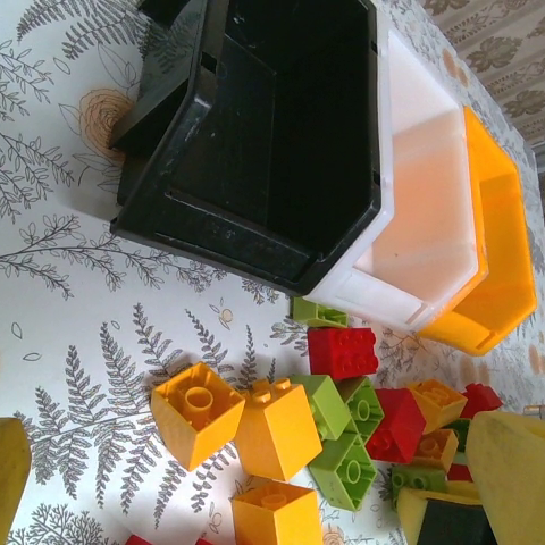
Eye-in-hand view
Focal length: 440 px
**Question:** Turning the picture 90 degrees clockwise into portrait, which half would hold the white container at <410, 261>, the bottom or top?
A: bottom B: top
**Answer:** A: bottom

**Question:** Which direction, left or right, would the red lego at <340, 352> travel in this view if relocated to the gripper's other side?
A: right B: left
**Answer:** B: left

